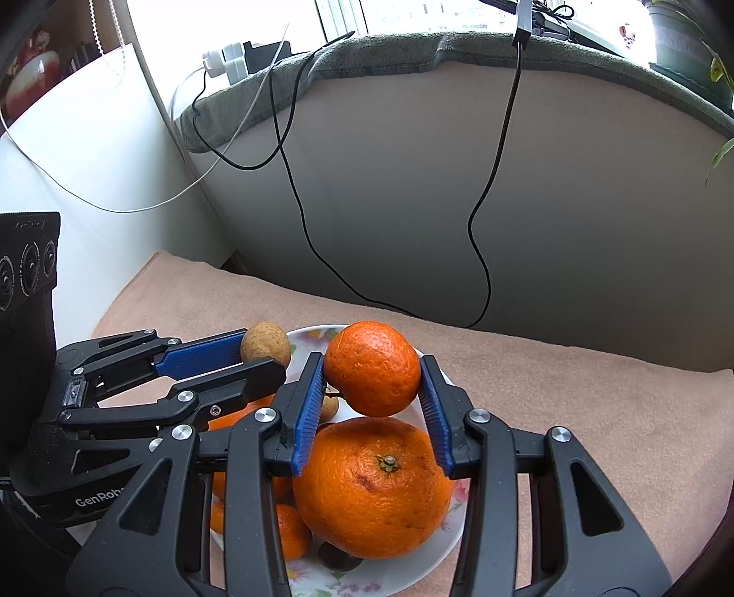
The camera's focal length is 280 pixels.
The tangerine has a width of 0.040 m.
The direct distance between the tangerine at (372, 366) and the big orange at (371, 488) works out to 0.047 m.
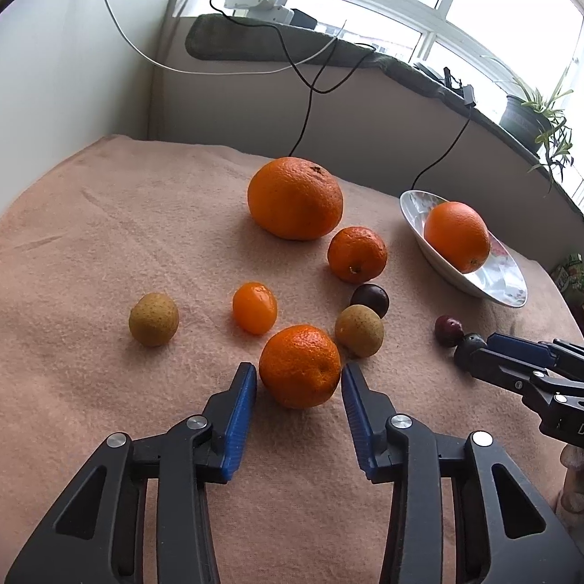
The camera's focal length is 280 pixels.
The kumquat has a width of 0.024 m.
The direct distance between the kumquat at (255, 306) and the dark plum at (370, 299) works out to 0.071 m.
